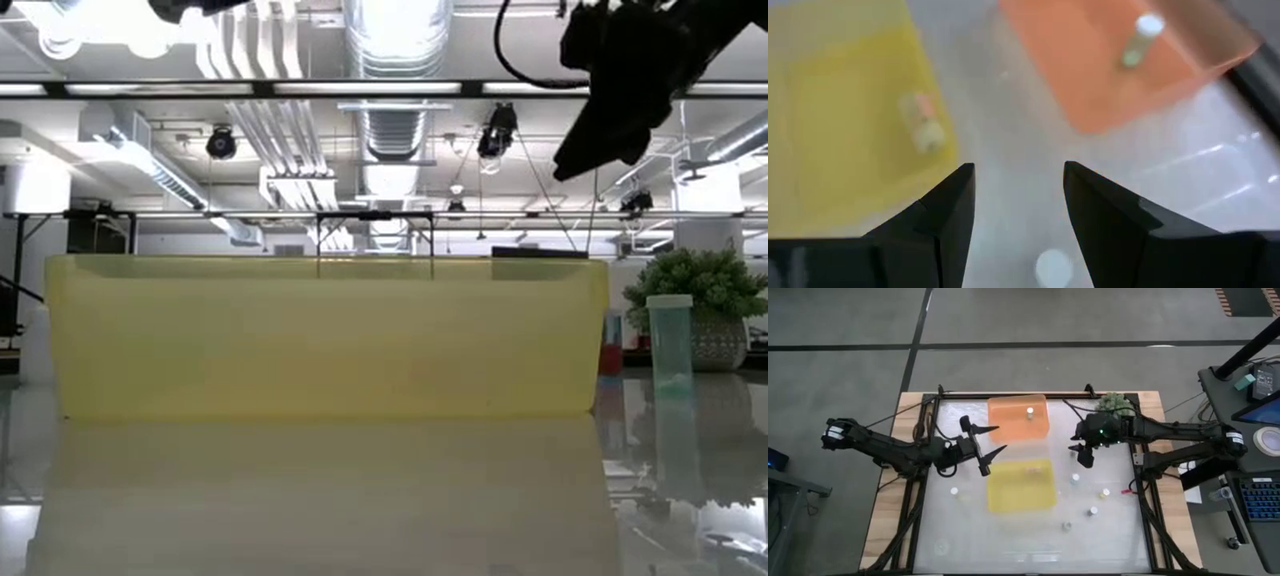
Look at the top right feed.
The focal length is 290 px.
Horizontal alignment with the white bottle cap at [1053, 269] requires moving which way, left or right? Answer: Right.
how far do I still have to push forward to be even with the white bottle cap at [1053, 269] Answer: 0.053 meters.
